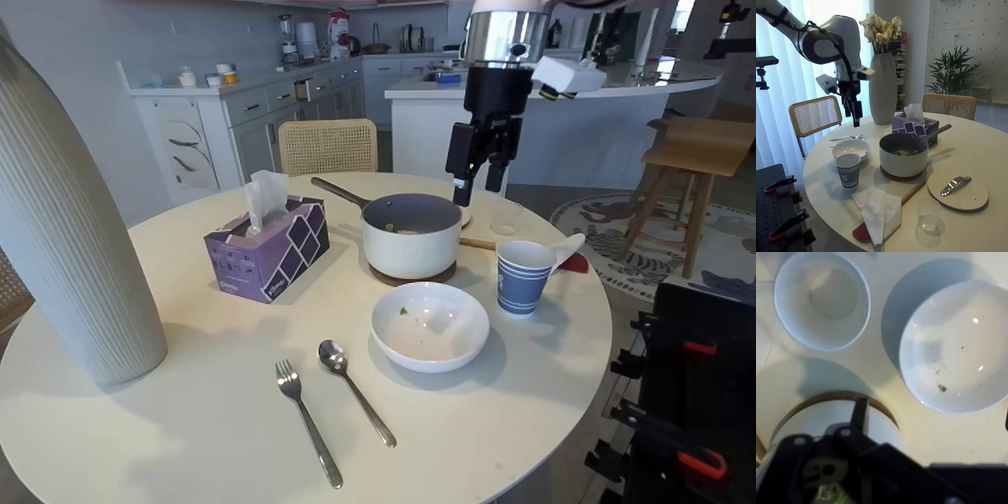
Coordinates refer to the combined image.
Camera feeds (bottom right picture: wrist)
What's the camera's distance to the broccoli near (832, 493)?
40.0 centimetres
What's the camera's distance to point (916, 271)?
33.6 centimetres
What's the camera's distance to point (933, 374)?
38.2 centimetres
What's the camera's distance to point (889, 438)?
32.3 centimetres
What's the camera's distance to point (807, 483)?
10.4 centimetres
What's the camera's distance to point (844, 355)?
36.7 centimetres
